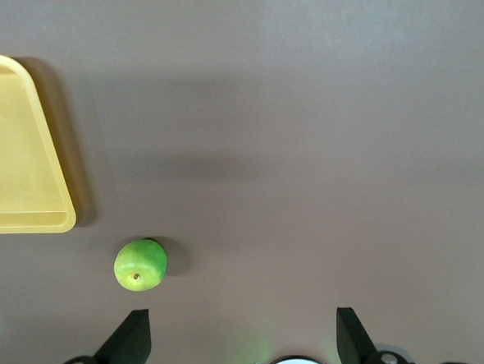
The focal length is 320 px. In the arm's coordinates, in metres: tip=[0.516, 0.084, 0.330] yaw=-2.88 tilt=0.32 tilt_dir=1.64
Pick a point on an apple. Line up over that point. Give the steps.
Apple: at (139, 267)
Going straight down, the gripper lands at: (268, 143)
Offset right in the image ≈ -0.196 m
Offset up in the image ≈ -0.176 m
Image right, in the arm's axes = (cos(yaw), sin(yaw)) = (cos(-2.88), sin(-2.88)) = (-0.966, -0.259)
Image up, in the arm's axes = (-sin(yaw), cos(yaw)) = (0.259, -0.966)
Move = offset right * image right + offset up * image up = -0.196 * (-0.966, -0.259) + (-0.176) * (0.259, -0.966) = (0.144, 0.221) m
Goal = tip + move = (0.516, 0.084) + (0.144, 0.221) = (0.660, 0.305) m
Distance to move = sqrt(0.144^2 + 0.221^2) = 0.264 m
Lined up already (within 0.02 m)? 0.264 >= 0.02, so no
